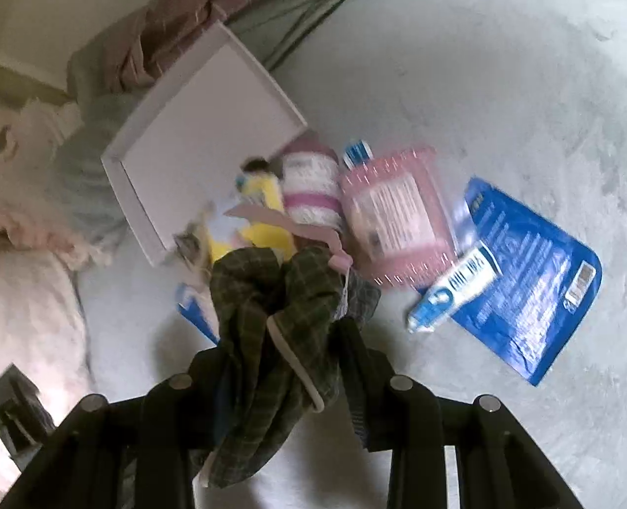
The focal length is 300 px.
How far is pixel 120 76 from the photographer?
0.508m

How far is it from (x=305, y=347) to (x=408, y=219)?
14.0 centimetres

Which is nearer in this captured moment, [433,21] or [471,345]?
[471,345]

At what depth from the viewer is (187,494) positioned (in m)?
0.042

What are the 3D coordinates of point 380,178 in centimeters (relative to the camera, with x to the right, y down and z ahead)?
(5.2, -5.8, 22.3)

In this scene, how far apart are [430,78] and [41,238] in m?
0.906

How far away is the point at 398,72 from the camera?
0.838ft

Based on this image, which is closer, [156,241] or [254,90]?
[254,90]

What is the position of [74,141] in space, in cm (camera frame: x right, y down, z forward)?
(-41.5, -20.0, 38.2)

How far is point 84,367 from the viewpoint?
0.471 m

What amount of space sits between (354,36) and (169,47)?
0.814 ft

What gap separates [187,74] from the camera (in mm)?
326

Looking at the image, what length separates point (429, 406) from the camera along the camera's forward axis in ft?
0.223

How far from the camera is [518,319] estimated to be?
169 mm

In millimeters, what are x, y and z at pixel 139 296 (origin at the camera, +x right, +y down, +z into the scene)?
(-273, 67, 417)

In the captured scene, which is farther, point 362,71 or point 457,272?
point 362,71

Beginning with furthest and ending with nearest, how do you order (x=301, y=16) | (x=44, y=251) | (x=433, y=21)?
(x=44, y=251)
(x=301, y=16)
(x=433, y=21)

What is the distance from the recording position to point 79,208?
1.364 feet

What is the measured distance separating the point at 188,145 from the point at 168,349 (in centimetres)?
27.1

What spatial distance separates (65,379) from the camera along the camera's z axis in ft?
1.399

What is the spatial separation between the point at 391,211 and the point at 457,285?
0.072 m

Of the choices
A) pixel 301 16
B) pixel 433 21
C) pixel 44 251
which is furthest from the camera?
pixel 44 251

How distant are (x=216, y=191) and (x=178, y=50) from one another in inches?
8.37
